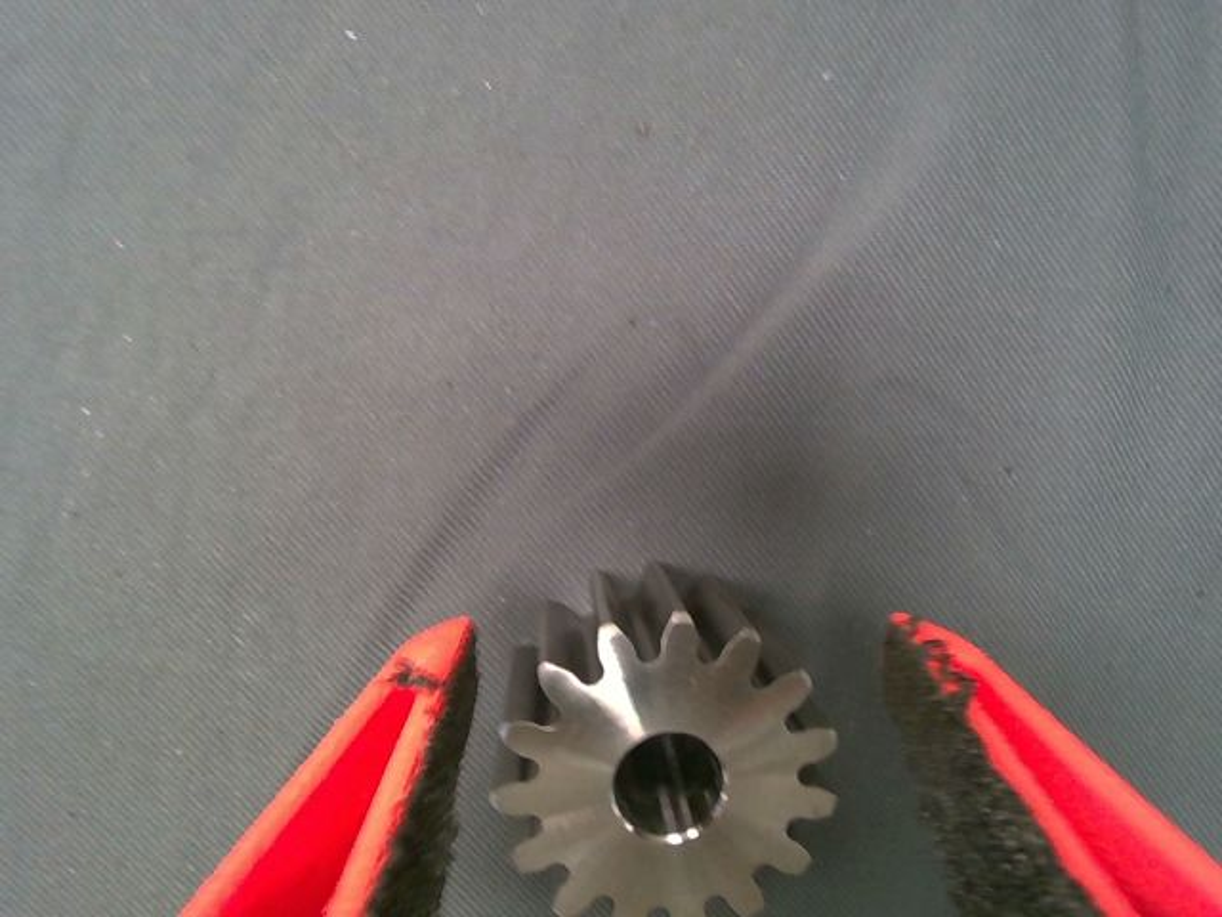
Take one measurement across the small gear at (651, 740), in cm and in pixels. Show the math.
Actual size ≈ 4.7 cm
Endpoints: (505, 740), (835, 740)
Apparent size = 835 - 505 = 330 px
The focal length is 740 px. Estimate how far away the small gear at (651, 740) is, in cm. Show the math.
Depth = focal length · actual size / apparent size = 740 · 4.7 / 330 = 10.5 cm
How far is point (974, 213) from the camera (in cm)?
12.9
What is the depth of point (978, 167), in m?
0.13
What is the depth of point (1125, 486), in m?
0.14
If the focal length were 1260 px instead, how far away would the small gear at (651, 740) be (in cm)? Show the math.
Depth = focal length · actual size / apparent size = 1260 · 4.7 / 330 = 17.9 cm
